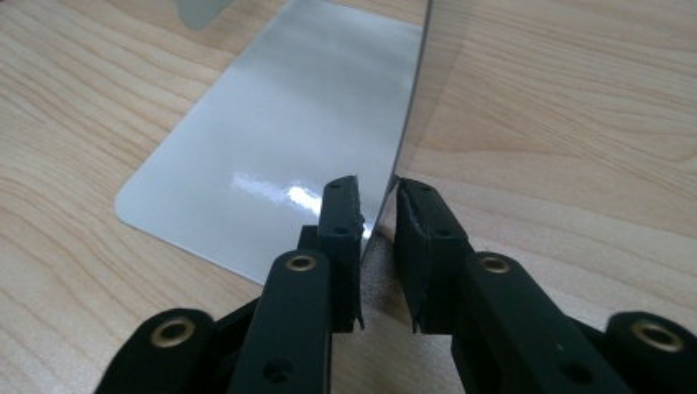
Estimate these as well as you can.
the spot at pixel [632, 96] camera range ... 148 millimeters
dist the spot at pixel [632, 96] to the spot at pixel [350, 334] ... 151 millimeters
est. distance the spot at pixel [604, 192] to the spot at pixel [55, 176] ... 192 millimeters
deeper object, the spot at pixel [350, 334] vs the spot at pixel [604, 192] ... the spot at pixel [604, 192]
